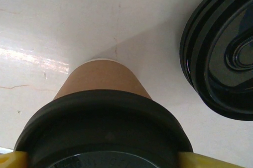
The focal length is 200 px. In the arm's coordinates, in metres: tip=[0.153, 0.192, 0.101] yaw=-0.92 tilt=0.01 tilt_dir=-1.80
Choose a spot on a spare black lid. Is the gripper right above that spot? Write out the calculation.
Spare black lid: at (225, 51)
Spot straight below the gripper: (102, 160)
Offset right in the picture ≈ 0.083 m
Offset up in the picture ≈ 0.037 m
Picture right, in the arm's axes = (cos(yaw), sin(yaw)) = (cos(-0.92), sin(-0.92)) = (0.606, -0.796)
Picture up, in the arm's axes = (-sin(yaw), cos(yaw)) = (0.796, 0.606)
Move = offset right * picture right + offset up * picture up = 0.083 * (0.606, -0.796) + 0.037 * (0.796, 0.606) = (0.080, -0.044) m
Goal = tip + move = (0.153, 0.192) + (0.080, -0.044) = (0.233, 0.148) m
Distance to move = sqrt(0.080^2 + (-0.044)^2) = 0.091 m
Lined up (within 0.02 m)? 0.091 >= 0.02, so no
